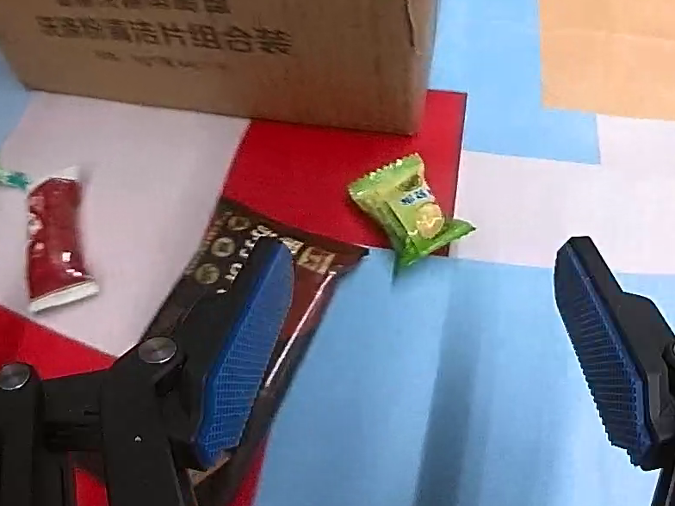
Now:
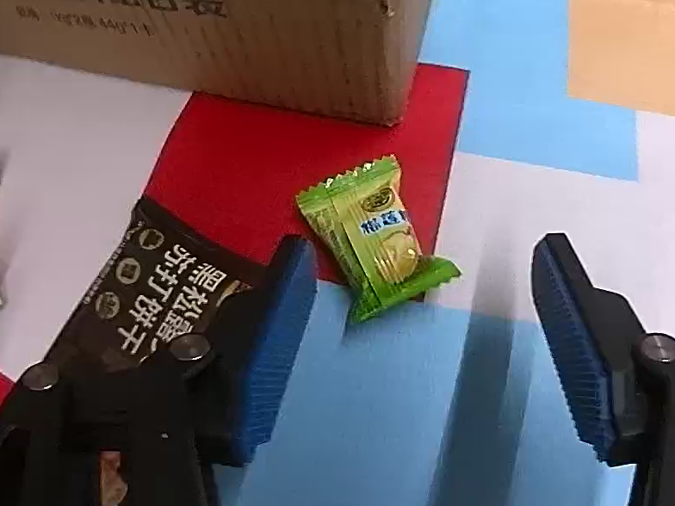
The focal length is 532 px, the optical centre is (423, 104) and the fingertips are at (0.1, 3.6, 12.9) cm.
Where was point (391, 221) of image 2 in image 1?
[422, 196]
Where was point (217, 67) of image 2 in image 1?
[276, 95]
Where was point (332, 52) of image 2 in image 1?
[372, 81]
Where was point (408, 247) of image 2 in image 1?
[435, 213]
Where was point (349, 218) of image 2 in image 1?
[391, 197]
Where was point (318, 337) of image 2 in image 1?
[373, 285]
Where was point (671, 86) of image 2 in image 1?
[625, 95]
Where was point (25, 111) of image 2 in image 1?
[99, 137]
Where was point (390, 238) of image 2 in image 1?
[423, 206]
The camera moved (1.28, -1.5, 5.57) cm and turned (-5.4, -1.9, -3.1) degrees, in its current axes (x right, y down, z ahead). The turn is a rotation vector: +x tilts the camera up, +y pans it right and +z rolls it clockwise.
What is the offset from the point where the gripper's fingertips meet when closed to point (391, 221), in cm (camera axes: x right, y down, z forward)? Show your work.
Match in image 1: (422, 196)
Lens distortion: small
With the camera's turn undone = (422, 196) rotated by (5.4, 1.9, 3.1) degrees = (436, 145)
Parallax in y = 145 - 221 = -76 px
Pixels from centre = 145 - 104 = 41 px
Depth = (focal length * move down - pixels from centre * move ahead) / parallax = (532 * (-1.5) - 41 * 5.57) / (-76) = (-798 - 228.37) / (-76) = -1026.37 / (-76) = 13.5 cm
Right of the camera = (x - centre x) * depth / focal length = (391 - 423) * 13.5 / 532 = -0.8 cm
Down from the camera = (y - centre y) * depth / focal length = (221 - 104) * 13.5 / 532 = 3.0 cm
From the fingertips = (right, down, depth) - fingertips = (-0.8, 3.0, 13.5) - (0.1, 3.6, 12.9) = (-0.9, -0.6, 0.6) cm
If I closed now, would that point be between the fingertips? maybe
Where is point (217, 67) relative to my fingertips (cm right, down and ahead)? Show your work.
Match in image 1: (276, 95)
Lens distortion: too large to triangulate
Depth ≈ 15.7 cm
Right of the camera ≈ -6.4 cm
Down from the camera ≈ -1.1 cm
From the fingertips = (right, down, depth) - fingertips = (-6.4, -1.1, 15.7) - (0.1, 3.6, 12.9) = (-6.5, -4.7, 2.8) cm
If I closed now, would that point be between the fingertips? no
